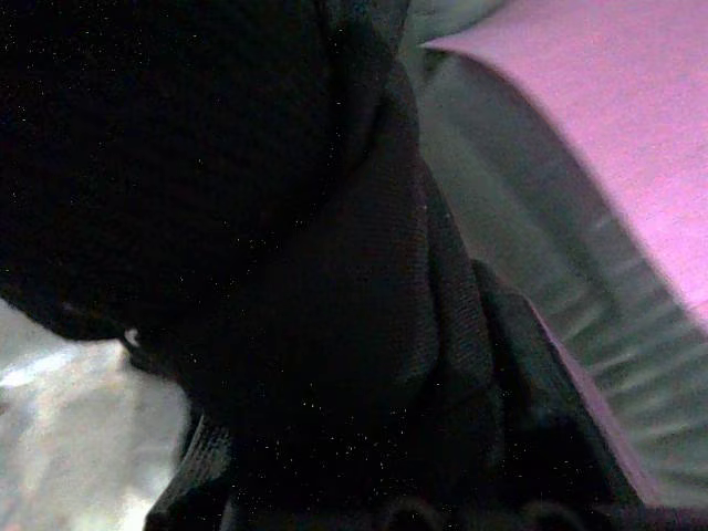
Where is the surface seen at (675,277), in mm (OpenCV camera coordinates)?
(182, 10, 253)

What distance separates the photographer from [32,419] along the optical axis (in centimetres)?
69.9

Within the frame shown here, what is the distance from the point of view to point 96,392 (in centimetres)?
71.1

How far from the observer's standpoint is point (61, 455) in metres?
0.670

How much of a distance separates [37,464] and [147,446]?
0.166 metres

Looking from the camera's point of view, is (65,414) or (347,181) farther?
(65,414)

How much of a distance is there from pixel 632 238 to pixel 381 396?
263 millimetres

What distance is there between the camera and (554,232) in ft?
1.039

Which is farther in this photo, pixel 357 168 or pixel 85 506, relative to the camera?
pixel 85 506

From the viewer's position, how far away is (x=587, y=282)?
1.000ft

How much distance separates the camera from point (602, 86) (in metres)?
0.307

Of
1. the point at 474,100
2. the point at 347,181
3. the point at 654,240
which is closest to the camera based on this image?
the point at 347,181

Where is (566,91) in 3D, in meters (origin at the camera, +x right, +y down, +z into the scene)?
(0.145, -0.115, 0.305)

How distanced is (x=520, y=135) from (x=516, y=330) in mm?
284

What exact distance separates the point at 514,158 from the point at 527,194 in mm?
27

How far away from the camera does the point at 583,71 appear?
31.3cm

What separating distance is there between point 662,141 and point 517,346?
300 millimetres

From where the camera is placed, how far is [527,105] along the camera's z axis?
304mm

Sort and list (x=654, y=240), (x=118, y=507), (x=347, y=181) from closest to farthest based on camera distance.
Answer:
(x=347, y=181), (x=654, y=240), (x=118, y=507)

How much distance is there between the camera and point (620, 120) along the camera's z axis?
29.5cm

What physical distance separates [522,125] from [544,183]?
4.3 cm

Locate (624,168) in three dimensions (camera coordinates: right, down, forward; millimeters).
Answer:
(169, -57, 279)

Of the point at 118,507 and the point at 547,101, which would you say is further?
the point at 118,507
